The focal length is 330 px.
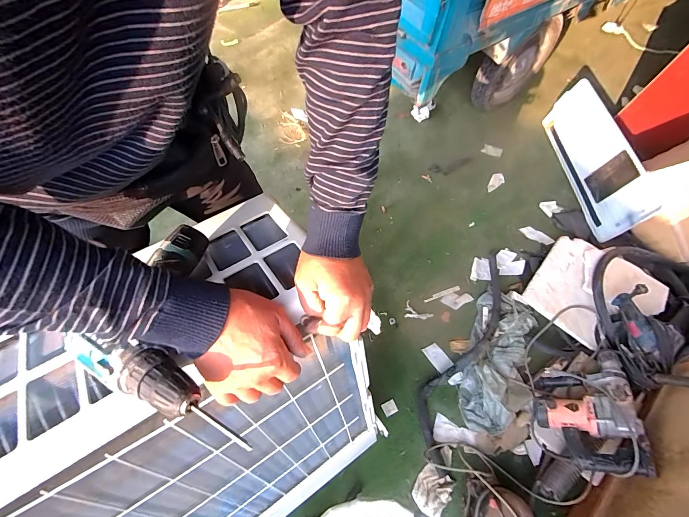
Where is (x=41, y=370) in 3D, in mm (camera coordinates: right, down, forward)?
(-346, 128, 382)

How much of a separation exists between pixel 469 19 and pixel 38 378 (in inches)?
52.91

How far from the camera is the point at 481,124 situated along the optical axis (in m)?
1.805

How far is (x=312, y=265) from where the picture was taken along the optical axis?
382 mm

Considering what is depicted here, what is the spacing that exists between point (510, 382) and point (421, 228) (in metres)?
0.677

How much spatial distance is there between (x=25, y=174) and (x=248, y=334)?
0.698ft

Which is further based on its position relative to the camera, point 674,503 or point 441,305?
point 441,305

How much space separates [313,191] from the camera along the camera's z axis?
0.383 meters

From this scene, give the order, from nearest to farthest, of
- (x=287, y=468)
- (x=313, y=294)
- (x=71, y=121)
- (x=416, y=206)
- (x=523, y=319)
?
(x=71, y=121) → (x=313, y=294) → (x=287, y=468) → (x=523, y=319) → (x=416, y=206)

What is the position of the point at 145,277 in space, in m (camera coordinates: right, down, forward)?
(-0.170, 0.017, 0.285)

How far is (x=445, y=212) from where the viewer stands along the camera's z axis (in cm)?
149.0

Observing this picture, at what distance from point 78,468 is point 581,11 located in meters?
2.347

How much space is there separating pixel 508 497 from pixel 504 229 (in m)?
1.001

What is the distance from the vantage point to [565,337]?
3.928 feet

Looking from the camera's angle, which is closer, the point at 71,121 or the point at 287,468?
the point at 71,121

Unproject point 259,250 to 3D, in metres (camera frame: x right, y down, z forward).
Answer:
(-0.121, -0.011, 0.473)

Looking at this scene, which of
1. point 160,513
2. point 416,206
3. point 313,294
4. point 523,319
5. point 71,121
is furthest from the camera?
point 416,206

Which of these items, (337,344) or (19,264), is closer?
(19,264)

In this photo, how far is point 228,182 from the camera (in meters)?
0.579

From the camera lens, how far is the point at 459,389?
114.2 centimetres

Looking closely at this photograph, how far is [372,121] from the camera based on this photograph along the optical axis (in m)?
0.327

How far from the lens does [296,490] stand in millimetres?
817

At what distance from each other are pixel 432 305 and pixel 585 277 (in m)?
0.569
